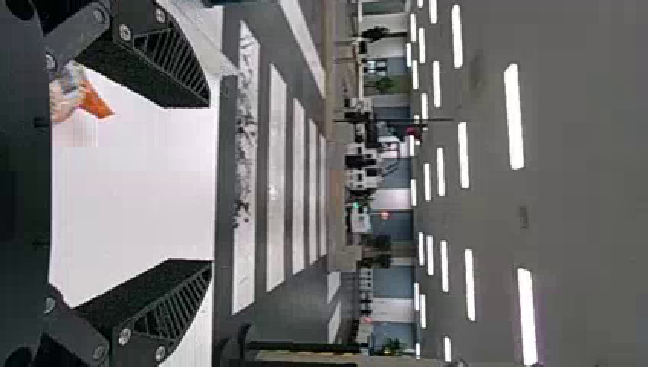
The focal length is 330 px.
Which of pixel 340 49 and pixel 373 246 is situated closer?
pixel 340 49

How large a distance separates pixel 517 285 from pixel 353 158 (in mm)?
6015

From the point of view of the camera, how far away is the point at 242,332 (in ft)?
8.263

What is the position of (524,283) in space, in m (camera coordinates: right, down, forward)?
(2.215, 1.151, 3.729)

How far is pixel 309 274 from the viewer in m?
4.947

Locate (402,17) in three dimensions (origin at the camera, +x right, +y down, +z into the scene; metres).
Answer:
(3.299, -7.391, 14.834)

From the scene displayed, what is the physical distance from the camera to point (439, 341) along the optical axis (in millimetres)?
9396

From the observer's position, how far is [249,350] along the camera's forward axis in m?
2.560

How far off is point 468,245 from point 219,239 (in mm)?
5292

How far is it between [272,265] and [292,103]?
204.0 cm

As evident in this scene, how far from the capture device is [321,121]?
6253 millimetres

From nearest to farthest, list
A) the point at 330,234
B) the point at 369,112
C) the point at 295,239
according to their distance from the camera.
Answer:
the point at 295,239 → the point at 330,234 → the point at 369,112

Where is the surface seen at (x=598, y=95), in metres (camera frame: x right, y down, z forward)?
(2.028, -0.653, 2.480)

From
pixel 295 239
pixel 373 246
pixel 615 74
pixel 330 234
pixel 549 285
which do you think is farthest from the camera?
pixel 373 246

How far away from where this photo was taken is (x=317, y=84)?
5.848 metres

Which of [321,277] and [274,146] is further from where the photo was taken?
[321,277]

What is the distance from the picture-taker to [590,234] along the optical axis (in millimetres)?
2601

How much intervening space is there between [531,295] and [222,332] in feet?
10.715

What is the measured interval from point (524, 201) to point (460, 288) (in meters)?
3.733

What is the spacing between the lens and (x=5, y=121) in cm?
15.2

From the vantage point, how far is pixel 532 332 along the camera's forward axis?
357.8 cm

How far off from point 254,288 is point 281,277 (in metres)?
0.778

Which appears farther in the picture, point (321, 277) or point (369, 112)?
point (369, 112)
